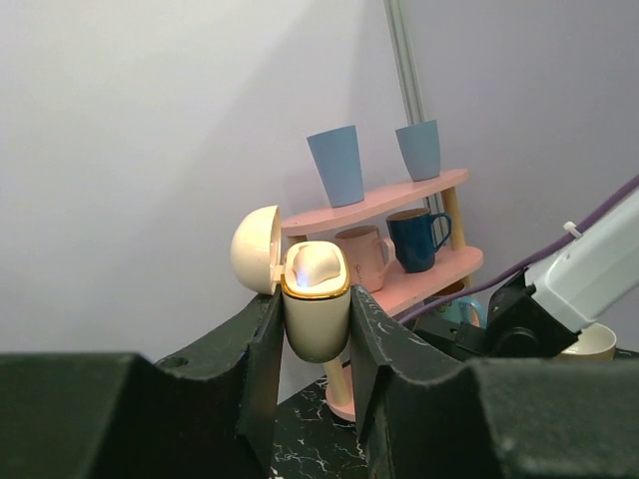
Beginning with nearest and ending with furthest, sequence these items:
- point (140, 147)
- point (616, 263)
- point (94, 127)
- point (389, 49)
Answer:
point (616, 263)
point (94, 127)
point (140, 147)
point (389, 49)

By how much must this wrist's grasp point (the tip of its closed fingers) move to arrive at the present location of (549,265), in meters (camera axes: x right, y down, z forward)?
(0.202, 0.001, 0.189)

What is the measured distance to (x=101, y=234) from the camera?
59.2cm

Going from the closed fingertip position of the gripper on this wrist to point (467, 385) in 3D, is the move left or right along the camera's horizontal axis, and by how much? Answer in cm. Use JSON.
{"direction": "right", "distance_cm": 1.6}

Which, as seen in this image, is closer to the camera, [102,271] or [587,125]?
[102,271]

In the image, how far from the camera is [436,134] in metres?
0.734

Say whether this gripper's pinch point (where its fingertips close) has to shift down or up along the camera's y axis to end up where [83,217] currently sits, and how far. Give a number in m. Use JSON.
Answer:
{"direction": "up", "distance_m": 0.058}

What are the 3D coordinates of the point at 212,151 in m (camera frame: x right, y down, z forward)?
(-0.192, -0.163, 0.687)

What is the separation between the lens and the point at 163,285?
649 millimetres

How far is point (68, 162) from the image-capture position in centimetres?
56.4

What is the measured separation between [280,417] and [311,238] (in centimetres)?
35.5

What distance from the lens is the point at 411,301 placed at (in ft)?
2.138

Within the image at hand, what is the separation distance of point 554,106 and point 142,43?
2.390 ft

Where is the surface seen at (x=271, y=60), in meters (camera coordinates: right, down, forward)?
(-0.096, -0.352, 0.745)

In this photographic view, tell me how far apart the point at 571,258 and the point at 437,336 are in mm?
139

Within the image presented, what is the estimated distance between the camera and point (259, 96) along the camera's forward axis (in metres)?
0.735

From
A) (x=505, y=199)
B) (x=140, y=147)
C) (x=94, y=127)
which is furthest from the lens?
(x=505, y=199)

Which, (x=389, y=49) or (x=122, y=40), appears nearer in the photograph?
(x=122, y=40)

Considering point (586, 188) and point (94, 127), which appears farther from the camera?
point (586, 188)

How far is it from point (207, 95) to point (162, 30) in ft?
0.385

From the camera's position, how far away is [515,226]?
0.838 metres

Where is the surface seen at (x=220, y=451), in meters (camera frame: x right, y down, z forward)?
(-0.016, 0.033, 0.061)

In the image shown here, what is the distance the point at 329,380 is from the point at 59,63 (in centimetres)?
64.5

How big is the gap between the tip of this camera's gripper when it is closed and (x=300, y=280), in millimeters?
29

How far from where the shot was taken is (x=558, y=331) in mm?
328

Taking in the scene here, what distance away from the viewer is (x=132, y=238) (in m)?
0.618

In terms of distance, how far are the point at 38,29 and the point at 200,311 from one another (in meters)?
0.479
